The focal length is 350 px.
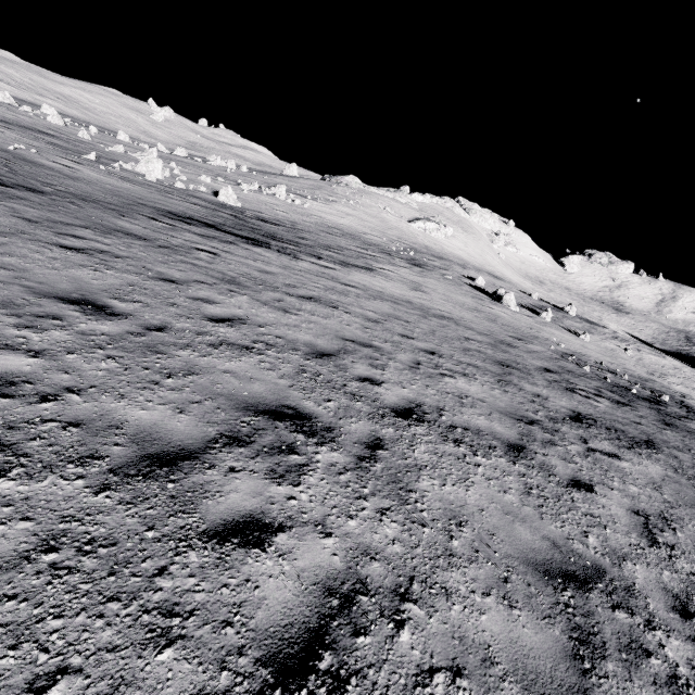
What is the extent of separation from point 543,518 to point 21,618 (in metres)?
5.51

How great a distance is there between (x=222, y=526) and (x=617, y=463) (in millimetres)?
8187

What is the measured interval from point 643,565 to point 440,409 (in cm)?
349

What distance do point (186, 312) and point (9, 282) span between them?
8.64 ft

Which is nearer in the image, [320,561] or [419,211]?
[320,561]

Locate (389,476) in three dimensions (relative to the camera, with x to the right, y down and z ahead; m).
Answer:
(0.54, 1.68, 4.53)

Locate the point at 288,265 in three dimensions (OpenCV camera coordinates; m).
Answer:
(-2.42, -3.36, 14.23)

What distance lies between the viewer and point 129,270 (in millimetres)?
7848

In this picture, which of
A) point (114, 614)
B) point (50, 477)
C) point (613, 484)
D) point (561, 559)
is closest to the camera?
point (114, 614)

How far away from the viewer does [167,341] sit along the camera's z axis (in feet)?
18.5

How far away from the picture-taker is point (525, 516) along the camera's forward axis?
4750mm

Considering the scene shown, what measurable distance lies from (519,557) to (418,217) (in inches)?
2925

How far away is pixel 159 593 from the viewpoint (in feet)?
8.19

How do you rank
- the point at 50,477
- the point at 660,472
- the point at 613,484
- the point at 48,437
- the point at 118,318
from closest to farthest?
the point at 50,477 → the point at 48,437 → the point at 118,318 → the point at 613,484 → the point at 660,472

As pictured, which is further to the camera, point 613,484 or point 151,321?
point 613,484

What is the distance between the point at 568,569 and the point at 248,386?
475 centimetres

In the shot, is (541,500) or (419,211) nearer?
(541,500)

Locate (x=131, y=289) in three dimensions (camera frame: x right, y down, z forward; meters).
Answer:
(-4.34, -1.17, 7.00)

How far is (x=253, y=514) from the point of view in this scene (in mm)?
3342

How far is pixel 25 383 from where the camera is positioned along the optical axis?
3.83m

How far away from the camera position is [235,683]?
7.22 ft

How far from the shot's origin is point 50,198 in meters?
11.1

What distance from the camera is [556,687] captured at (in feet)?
9.36
